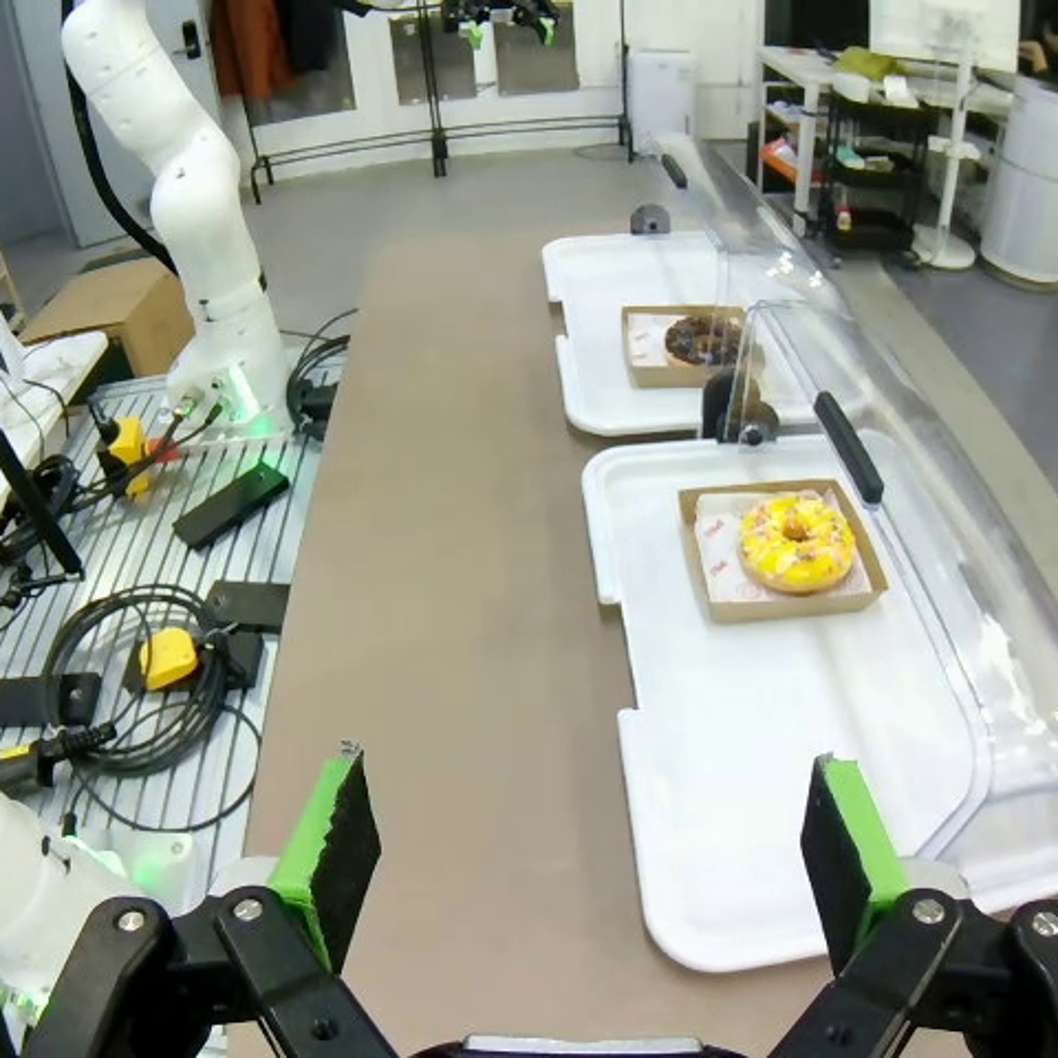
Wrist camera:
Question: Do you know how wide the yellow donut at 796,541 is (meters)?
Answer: ~0.09 m

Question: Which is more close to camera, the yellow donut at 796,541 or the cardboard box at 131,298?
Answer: The yellow donut

